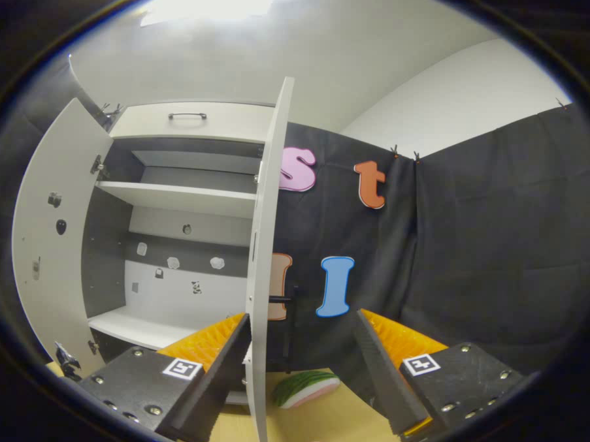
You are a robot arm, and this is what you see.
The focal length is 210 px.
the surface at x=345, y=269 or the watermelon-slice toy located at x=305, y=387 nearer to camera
Closer: the watermelon-slice toy located at x=305, y=387
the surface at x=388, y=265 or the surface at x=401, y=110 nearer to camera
Closer: the surface at x=388, y=265
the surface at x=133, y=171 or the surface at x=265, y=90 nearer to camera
Closer: the surface at x=133, y=171
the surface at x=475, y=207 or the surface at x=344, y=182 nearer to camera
Closer: the surface at x=475, y=207
